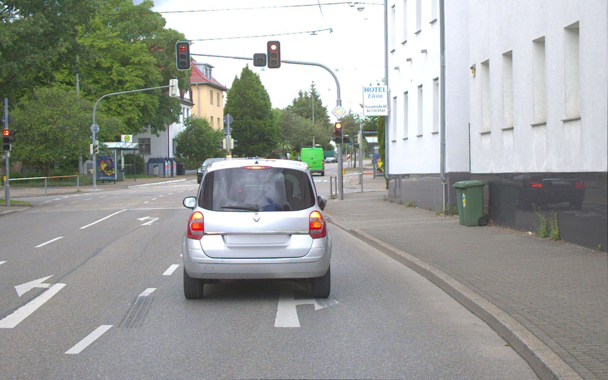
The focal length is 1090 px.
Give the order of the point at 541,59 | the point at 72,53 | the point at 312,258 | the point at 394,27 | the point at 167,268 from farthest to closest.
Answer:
1. the point at 72,53
2. the point at 394,27
3. the point at 541,59
4. the point at 167,268
5. the point at 312,258

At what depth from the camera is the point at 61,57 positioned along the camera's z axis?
140 ft

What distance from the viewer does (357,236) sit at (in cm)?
2276

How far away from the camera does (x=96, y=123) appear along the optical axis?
68.8m

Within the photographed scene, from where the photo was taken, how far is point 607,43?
52.0 ft

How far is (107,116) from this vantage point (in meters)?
69.2

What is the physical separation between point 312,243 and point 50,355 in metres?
3.52

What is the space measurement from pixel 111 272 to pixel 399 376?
826 centimetres

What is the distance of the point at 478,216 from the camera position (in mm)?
22312

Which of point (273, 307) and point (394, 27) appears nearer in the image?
point (273, 307)

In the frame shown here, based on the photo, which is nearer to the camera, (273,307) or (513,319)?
(513,319)

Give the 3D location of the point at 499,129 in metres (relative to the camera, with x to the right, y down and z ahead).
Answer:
(4.18, -1.18, 23.02)

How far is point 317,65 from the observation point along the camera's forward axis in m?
41.6

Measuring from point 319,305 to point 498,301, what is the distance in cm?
194

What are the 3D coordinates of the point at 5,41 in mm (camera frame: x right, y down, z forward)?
(-11103, -5389, 40633)

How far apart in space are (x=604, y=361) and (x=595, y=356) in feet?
0.64

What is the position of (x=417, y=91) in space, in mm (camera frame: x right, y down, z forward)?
(3467, -2821, 32473)

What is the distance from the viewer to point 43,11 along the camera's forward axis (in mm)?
43408

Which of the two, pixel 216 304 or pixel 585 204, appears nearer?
pixel 216 304

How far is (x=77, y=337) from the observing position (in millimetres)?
9598

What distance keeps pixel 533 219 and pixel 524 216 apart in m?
0.93

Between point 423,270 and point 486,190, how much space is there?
7.59 metres

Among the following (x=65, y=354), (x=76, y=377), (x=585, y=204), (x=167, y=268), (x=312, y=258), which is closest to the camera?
(x=76, y=377)
